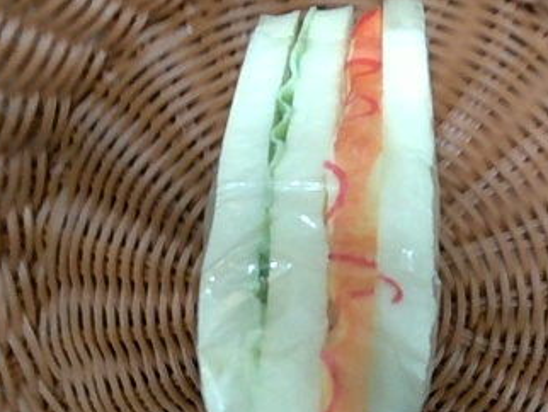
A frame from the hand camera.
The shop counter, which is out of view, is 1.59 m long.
(1) Depth to the spot at (193, 283), please.
Solution: 22.7 centimetres
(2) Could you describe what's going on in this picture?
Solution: A sandwich in shiny clear wrap sits upright in a brown woven basket, with its cut side showing. Between the pale slices there is a thin ruffled green layer and a thicker orange layer with reddish strands. Nothing else is lying around it.
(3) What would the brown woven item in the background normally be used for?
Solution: It is normally used for holding, carrying or displaying things such as food.
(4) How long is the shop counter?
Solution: The shop counter is 1.59 m long.
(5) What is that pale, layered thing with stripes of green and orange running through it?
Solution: It looks like a sandwich in clear plastic wrap.
